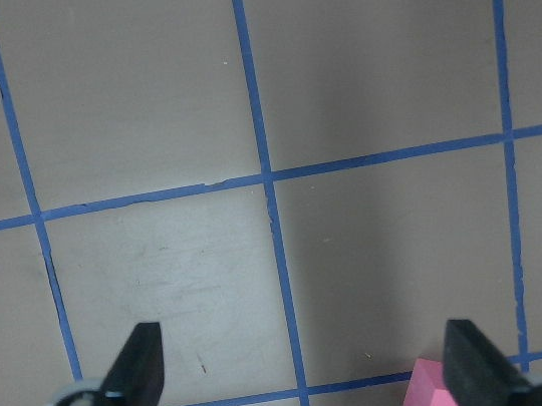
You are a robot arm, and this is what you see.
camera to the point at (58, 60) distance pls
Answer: 17.7 in.
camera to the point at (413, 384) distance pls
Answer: 19.0 in.
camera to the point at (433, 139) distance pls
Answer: 18.1 in.
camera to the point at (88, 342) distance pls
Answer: 19.5 in.
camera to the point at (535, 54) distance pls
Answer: 17.6 in.
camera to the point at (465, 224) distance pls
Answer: 18.6 in.
